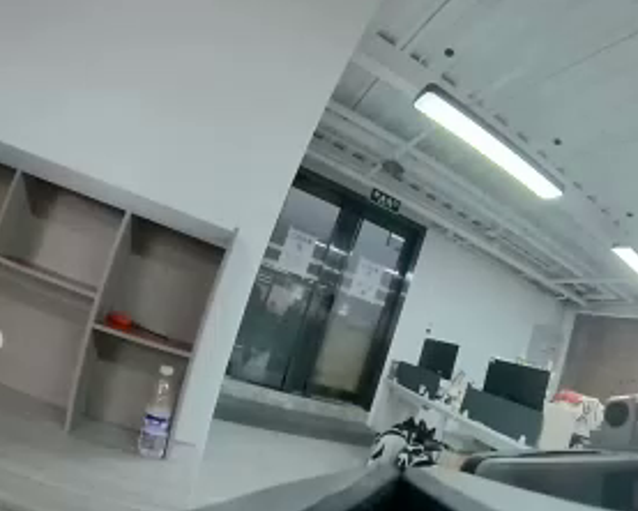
nearest to cam (the point at column 634, row 231|the point at column 623, row 125): point at column 623, row 125
nearest to cam (the point at column 413, row 148|the point at column 183, row 436): point at column 183, row 436
nearest to cam (the point at column 118, row 450|the point at column 153, row 378): point at column 118, row 450
the point at column 521, row 28 depth from viewpoint (metres): 1.4
